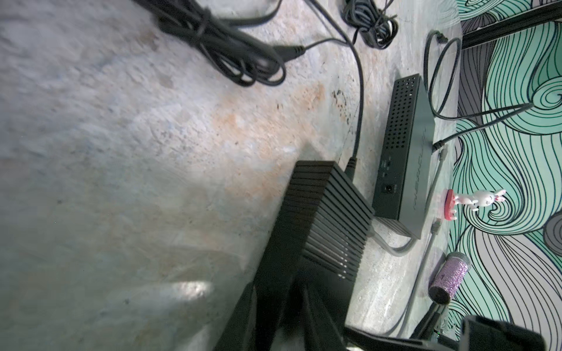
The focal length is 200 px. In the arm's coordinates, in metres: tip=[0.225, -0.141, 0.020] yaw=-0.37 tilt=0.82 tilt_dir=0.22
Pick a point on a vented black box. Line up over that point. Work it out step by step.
Vented black box: at (315, 246)
Spot straight below the gripper: (275, 294)
Error right in the picture ≈ 0.017 m
Error up in the picture ≈ 0.020 m
Picture right, in the arm's axes = (cos(yaw), sin(yaw)) = (cos(-0.37), sin(-0.37)) = (0.932, -0.362)
Picture up, in the arm's axes = (-sin(yaw), cos(yaw)) = (0.362, 0.932)
Move = error right × picture right + error up × picture up = 0.017 × (0.932, -0.362) + 0.020 × (0.362, 0.932) = (0.023, 0.012) m
Target = tip + move = (0.225, -0.141) + (0.023, 0.012) = (0.248, -0.129) m
Distance to move = √(0.023² + 0.012²) = 0.026 m
Lined up already (within 0.02 m)? 0.026 ≥ 0.02, so no
